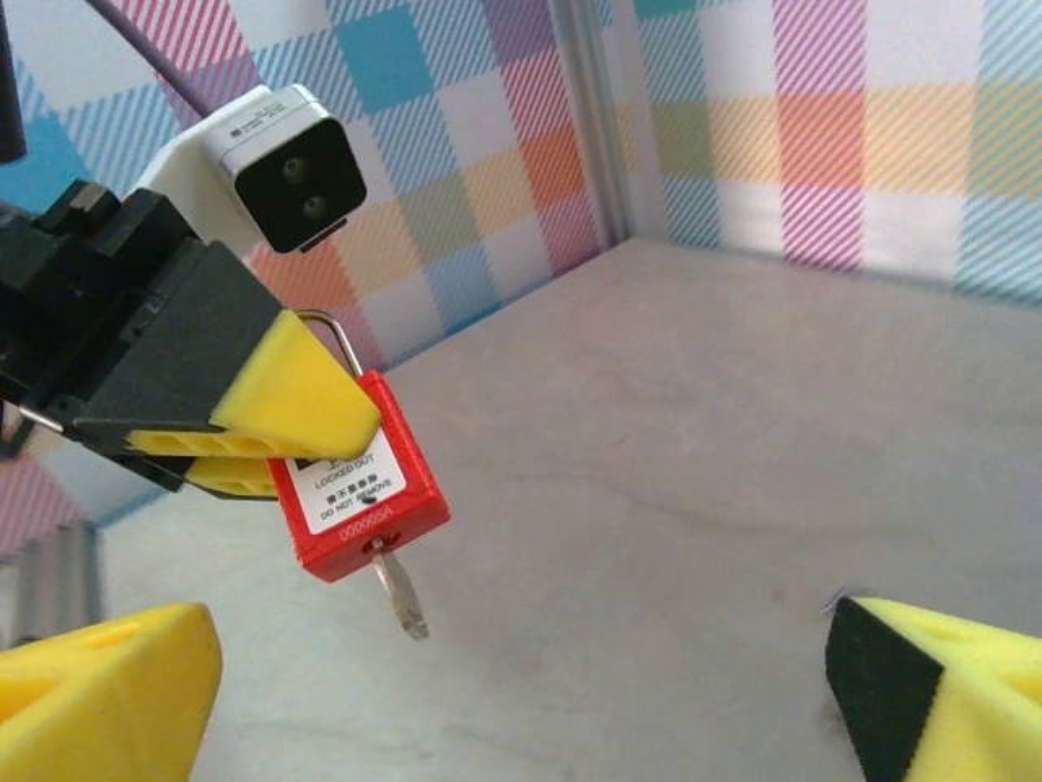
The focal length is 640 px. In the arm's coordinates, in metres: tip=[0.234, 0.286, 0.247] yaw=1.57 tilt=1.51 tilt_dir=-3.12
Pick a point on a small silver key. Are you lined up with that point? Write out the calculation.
Small silver key: at (399, 597)
Where the gripper would land, going straight down: below the picture
Offset right in the picture ≈ -0.041 m
Offset up in the picture ≈ 0.050 m
Picture right, in the arm's axes = (cos(yaw), sin(yaw)) = (cos(1.57), sin(1.57)) = (0.001, 1.000)
Picture up, in the arm's axes = (-sin(yaw), cos(yaw)) = (-1.000, 0.001)
Move = offset right · picture right + offset up · picture up = -0.041 · (0.001, 1.000) + 0.050 · (-1.000, 0.001) = (-0.050, -0.041) m
Goal = tip + move = (0.234, 0.286) + (-0.050, -0.041) = (0.184, 0.245) m
Length of the move = √((-0.050)² + (-0.041)²) = 0.065 m
Lined up (within 0.02 m)? 0.065 ≥ 0.02, so no
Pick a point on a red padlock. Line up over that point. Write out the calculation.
Red padlock: at (362, 489)
Where the gripper would land, going straight down: below the picture
Offset right in the picture ≈ -0.046 m
Offset up in the picture ≈ 0.067 m
Picture right, in the arm's axes = (cos(yaw), sin(yaw)) = (cos(1.57), sin(1.57)) = (0.001, 1.000)
Picture up, in the arm's axes = (-sin(yaw), cos(yaw)) = (-1.000, 0.001)
Move = offset right · picture right + offset up · picture up = -0.046 · (0.001, 1.000) + 0.067 · (-1.000, 0.001) = (-0.067, -0.046) m
Goal = tip + move = (0.234, 0.286) + (-0.067, -0.046) = (0.167, 0.240) m
Length of the move = √((-0.067)² + (-0.046)²) = 0.081 m
Lined up already (within 0.02 m)? 0.081 ≥ 0.02, so no
